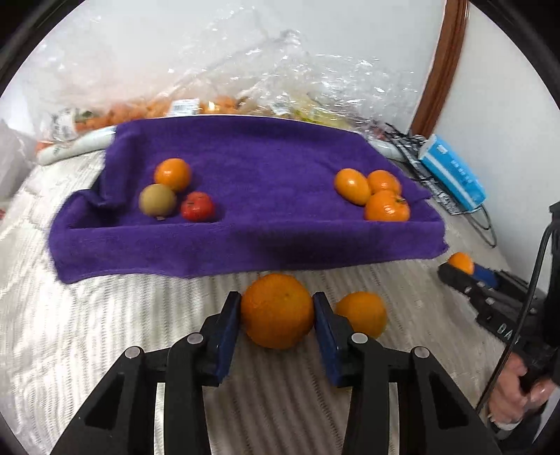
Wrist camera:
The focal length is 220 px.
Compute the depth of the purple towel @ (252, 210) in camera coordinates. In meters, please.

0.179

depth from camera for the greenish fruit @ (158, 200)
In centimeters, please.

14.2

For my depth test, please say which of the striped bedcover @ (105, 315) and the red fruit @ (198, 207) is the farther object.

red fruit

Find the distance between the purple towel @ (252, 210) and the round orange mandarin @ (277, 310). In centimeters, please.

10.3

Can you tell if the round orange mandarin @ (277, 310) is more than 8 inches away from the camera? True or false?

False.

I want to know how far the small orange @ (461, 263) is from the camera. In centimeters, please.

14.1

